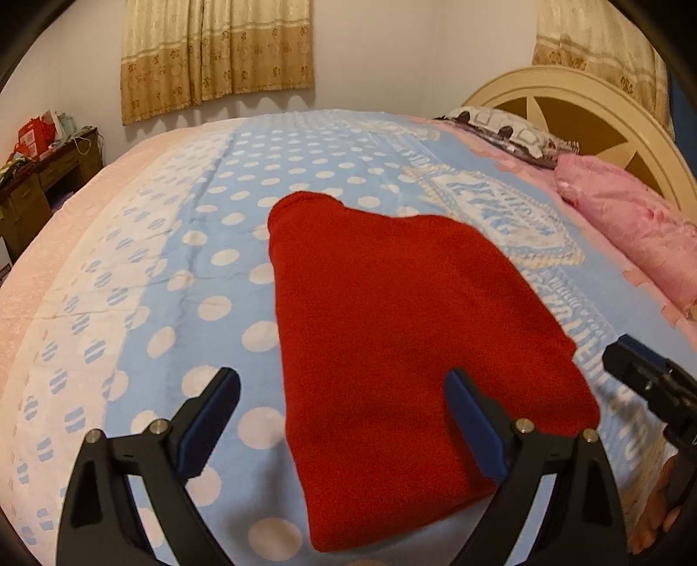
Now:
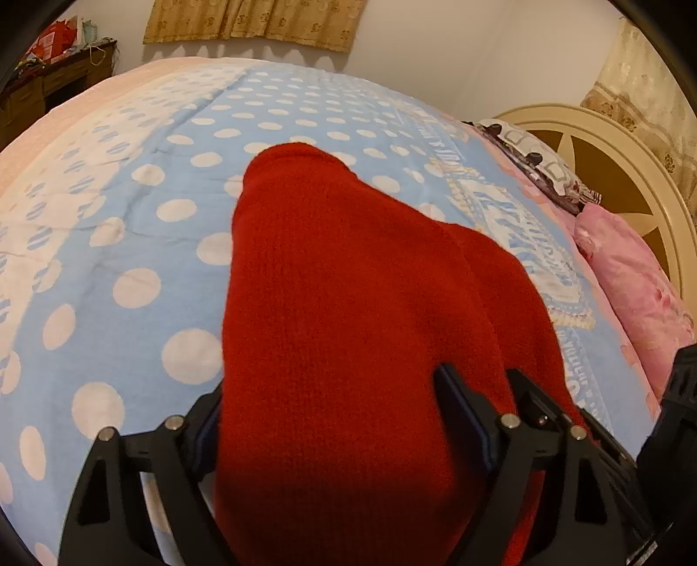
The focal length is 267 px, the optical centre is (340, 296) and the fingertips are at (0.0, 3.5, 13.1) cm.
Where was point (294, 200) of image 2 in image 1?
[301, 231]
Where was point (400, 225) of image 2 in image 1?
[383, 233]
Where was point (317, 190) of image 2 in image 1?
[318, 223]
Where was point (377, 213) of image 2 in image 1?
[365, 229]
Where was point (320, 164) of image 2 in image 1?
[315, 203]
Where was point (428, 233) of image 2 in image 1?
[403, 232]
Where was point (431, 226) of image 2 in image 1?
[404, 226]
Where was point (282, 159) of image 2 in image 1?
[289, 206]
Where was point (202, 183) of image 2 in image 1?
[237, 236]
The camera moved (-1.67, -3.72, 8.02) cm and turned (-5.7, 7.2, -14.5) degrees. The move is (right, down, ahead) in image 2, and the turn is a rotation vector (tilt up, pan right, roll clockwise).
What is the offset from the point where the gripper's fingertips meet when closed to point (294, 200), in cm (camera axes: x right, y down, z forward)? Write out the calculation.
Match in image 1: (301, 231)
Lens distortion: too large to triangulate
Depth by eye ≈ 11.8 cm
Right of the camera ≈ -2.2 cm
Down from the camera ≈ -4.5 cm
From the fingertips = (right, down, depth) - fingertips = (-2.2, -4.5, 11.8) - (0.0, 3.5, 13.1) = (-2.2, -8.0, -1.3) cm
Between the fingers? no
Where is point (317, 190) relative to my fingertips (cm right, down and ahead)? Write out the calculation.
Match in image 1: (318, 223)
Lens distortion: too large to triangulate
Depth by eye ≈ 12.5 cm
Right of the camera ≈ -1.2 cm
Down from the camera ≈ -5.3 cm
From the fingertips = (right, down, depth) - fingertips = (-1.2, -5.3, 12.5) - (0.0, 3.5, 13.1) = (-1.2, -8.8, -0.6) cm
Between the fingers? no
